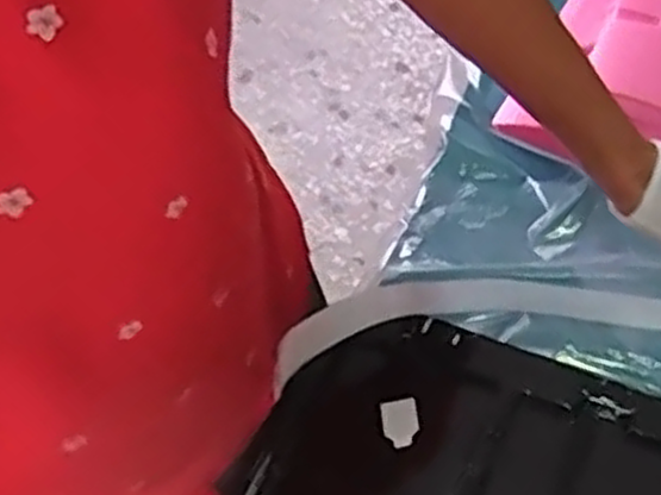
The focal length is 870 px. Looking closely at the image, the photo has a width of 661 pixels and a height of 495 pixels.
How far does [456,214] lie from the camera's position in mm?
609

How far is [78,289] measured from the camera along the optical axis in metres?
0.308

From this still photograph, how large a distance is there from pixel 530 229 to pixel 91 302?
34.5 cm

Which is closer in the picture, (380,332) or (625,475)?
(625,475)

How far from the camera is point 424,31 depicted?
1607 millimetres

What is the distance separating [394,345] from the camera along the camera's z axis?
19.55 inches

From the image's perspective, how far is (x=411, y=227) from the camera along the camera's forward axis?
1.983ft

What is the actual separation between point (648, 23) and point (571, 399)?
30.8 cm

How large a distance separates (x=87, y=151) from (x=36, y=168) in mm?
14

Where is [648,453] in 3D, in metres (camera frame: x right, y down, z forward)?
(0.168, 0.111, 0.438)

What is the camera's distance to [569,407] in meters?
0.460

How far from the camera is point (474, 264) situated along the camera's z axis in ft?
1.890

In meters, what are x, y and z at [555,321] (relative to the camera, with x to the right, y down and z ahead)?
(0.146, 0.049, 0.550)

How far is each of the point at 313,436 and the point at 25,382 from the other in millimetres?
199

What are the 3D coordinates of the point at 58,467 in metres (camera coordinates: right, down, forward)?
(-0.095, 0.083, 0.367)

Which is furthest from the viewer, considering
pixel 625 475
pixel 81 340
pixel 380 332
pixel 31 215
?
pixel 380 332

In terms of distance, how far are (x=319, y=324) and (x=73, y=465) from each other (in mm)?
171

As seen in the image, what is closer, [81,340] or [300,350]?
[81,340]

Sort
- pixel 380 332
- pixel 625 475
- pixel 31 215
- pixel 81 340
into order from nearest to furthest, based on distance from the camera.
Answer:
1. pixel 31 215
2. pixel 81 340
3. pixel 625 475
4. pixel 380 332

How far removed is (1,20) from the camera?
24.4 cm

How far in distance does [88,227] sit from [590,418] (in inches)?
11.05

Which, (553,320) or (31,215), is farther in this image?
(553,320)

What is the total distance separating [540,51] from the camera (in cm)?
43.0
